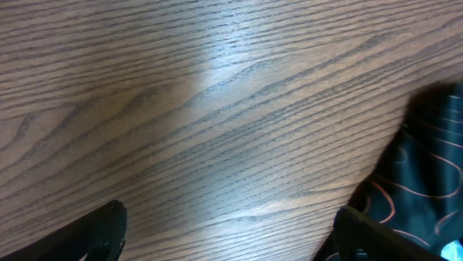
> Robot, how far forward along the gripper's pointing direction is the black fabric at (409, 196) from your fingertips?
9.4 centimeters
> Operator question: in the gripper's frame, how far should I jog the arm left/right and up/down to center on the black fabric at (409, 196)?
right: 16.2 centimeters; down: 7.4 centimeters
